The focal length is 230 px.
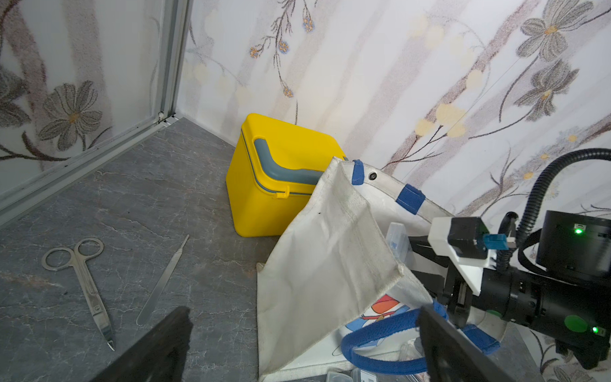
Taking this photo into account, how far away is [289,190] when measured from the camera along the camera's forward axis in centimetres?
33.0

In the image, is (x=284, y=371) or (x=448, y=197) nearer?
(x=284, y=371)

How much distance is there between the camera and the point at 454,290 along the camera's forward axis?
0.844ft

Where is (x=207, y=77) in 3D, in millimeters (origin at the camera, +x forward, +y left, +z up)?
(500, 219, 237)

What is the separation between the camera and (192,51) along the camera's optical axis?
1.560 ft

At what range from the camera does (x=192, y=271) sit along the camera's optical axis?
1.050 ft

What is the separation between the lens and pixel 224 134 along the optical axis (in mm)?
567

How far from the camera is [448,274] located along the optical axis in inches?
10.28

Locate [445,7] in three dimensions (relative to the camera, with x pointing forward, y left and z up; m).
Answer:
(0.391, -0.242, 0.298)

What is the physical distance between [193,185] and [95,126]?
187 mm

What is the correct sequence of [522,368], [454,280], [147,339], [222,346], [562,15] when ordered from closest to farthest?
[147,339] → [454,280] → [222,346] → [562,15] → [522,368]

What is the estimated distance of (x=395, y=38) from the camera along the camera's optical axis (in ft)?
1.388

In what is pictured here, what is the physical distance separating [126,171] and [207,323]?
0.857ft

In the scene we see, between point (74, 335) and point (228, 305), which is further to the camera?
point (228, 305)

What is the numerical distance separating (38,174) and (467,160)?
2.626 ft

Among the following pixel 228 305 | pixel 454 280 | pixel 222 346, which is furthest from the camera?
pixel 228 305

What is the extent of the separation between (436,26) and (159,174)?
0.552 m

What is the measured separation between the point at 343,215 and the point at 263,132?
0.194 meters

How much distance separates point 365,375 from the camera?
0.338 meters

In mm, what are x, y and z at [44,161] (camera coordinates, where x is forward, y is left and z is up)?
(332, 388, 41)

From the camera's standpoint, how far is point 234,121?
1.800 ft

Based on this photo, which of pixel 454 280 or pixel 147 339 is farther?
pixel 454 280

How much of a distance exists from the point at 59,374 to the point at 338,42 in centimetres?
56.6
